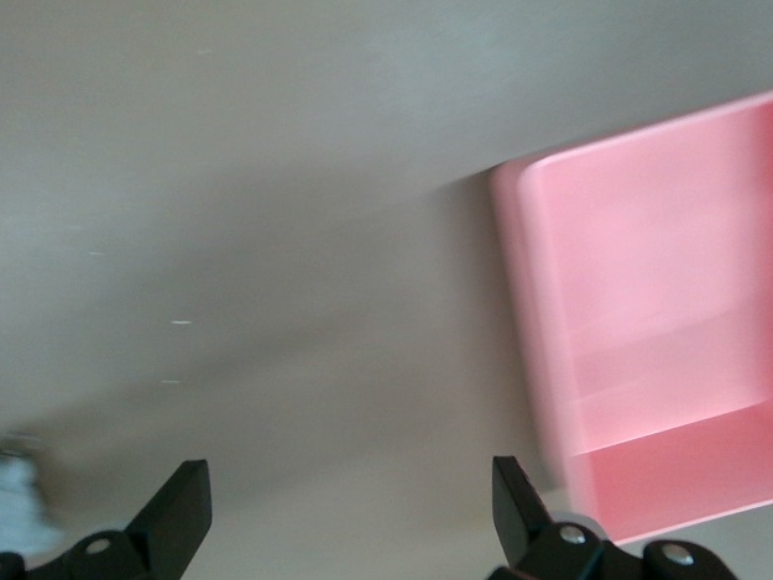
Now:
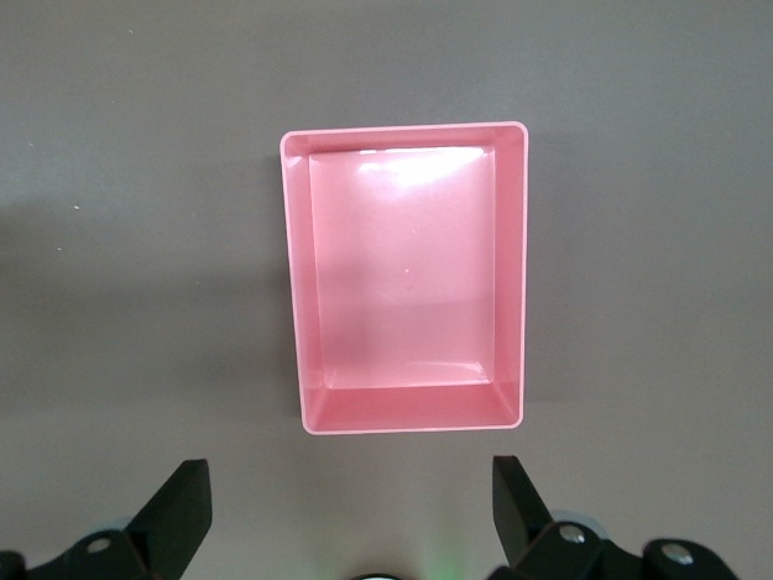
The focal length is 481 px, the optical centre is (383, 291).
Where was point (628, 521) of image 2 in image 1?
out of view
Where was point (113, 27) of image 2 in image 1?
[173, 54]
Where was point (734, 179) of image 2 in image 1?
out of view
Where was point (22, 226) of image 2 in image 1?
[109, 367]
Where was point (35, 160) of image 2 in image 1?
[103, 275]
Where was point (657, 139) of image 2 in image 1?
out of view
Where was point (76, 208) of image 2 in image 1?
[177, 325]
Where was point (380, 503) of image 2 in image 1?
hidden
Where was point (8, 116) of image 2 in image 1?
[48, 224]
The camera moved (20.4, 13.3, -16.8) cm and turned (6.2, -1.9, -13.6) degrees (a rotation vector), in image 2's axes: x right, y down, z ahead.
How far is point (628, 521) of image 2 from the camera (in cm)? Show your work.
Same point in image 1: out of view, so can't triangulate
Estimated depth ≈ 65.4 cm
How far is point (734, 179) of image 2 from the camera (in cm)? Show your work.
Same point in image 1: out of view, so can't triangulate
Estimated depth ≈ 55.5 cm
